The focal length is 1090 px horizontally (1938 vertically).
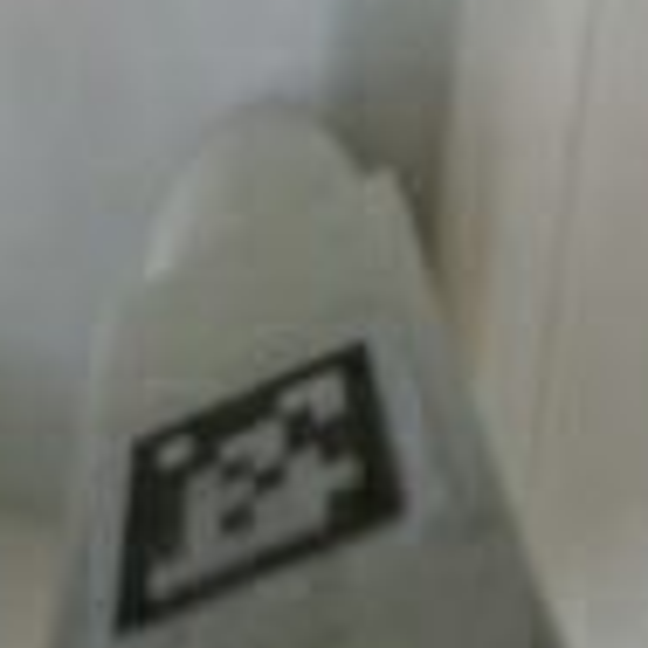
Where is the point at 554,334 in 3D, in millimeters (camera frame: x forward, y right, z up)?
(123, 25, -1)

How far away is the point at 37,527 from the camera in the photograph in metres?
0.14

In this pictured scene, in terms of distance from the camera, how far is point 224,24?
136 millimetres

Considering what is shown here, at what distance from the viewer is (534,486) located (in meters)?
0.12

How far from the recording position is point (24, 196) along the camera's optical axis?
0.450 feet

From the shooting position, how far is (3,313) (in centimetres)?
14.0

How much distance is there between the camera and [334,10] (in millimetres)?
137

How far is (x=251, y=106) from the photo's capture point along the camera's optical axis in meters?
0.14

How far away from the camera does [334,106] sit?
0.14m

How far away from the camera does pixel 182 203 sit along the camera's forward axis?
0.453ft
